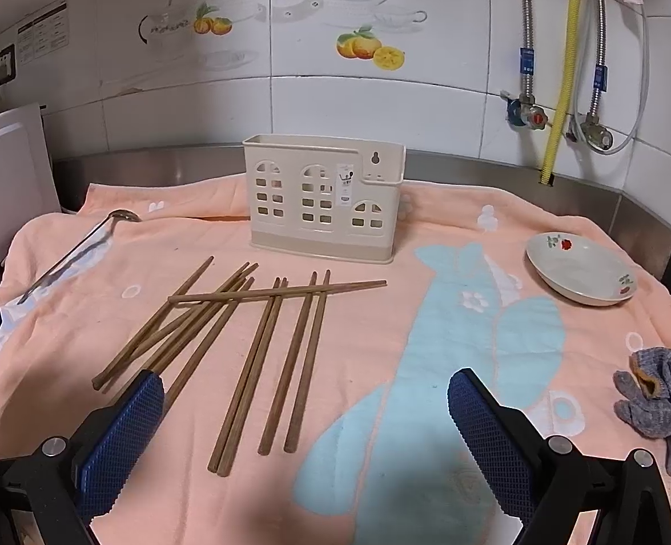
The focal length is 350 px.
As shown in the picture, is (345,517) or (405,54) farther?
(405,54)

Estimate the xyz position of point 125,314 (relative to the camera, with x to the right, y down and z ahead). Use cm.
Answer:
(-22.5, 4.5, 32.8)

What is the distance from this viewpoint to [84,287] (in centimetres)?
35.9

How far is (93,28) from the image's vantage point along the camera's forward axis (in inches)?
15.90

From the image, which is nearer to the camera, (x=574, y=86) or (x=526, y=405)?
(x=526, y=405)

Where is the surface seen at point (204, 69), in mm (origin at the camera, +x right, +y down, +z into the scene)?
(-199, -323, 461)

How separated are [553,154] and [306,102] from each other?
15.96 inches

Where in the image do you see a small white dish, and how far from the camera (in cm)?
[581,267], 43.6 cm

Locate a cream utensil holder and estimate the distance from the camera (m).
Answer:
[324, 201], 0.410 m

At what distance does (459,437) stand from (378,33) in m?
0.505

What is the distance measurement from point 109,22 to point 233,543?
73.0 centimetres

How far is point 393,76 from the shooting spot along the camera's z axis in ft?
1.499

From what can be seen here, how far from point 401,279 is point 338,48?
343 mm

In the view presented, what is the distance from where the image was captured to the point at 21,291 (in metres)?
0.336

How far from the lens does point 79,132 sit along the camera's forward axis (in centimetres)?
51.6

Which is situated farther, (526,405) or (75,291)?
(75,291)

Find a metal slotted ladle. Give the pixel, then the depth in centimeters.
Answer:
(124,215), 47.2 centimeters

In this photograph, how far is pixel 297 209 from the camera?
0.424m

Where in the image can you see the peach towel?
[281, 501]

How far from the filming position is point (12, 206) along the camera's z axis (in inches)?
15.42

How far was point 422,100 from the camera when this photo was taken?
0.471 metres

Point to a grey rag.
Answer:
[669, 411]
